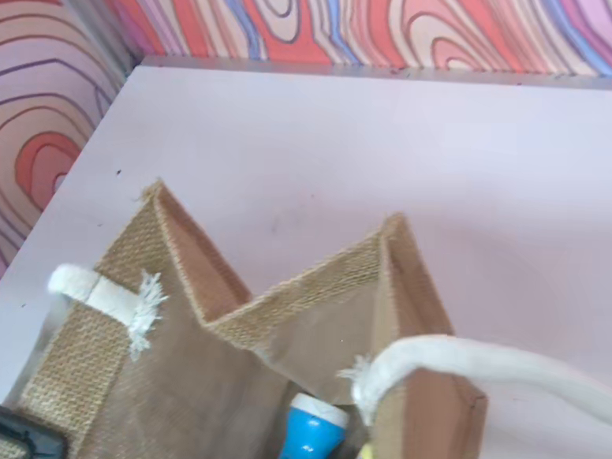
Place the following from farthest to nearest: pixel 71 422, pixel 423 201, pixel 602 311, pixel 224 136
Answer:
pixel 224 136, pixel 423 201, pixel 602 311, pixel 71 422

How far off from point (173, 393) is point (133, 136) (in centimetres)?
48.5

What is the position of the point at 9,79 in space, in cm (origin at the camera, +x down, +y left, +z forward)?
(-16.3, 34.7, 73.2)

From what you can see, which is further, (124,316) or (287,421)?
(287,421)

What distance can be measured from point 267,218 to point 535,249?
0.906ft

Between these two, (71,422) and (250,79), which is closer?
(71,422)

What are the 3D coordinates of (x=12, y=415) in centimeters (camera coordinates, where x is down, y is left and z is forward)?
(7.7, 12.5, 24.7)

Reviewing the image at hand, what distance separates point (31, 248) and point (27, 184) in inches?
4.74

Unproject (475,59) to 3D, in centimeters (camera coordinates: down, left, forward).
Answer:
(-17.8, -19.5, 59.9)

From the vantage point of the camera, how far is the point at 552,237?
0.454 meters

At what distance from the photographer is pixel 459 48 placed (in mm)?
602

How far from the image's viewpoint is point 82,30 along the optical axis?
80.4 cm

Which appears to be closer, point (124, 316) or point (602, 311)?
point (124, 316)

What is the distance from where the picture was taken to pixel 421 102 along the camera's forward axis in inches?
23.73

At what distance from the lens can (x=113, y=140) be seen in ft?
2.417

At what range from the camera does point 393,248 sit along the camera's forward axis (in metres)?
0.217

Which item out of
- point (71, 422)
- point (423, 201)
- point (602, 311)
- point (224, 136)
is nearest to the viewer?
point (71, 422)

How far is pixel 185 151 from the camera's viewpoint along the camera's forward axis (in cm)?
68.3

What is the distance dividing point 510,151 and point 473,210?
0.253 ft

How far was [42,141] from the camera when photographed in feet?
2.535

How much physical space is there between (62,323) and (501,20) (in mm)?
494

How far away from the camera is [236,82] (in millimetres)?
726

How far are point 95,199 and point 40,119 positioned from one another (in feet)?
0.518
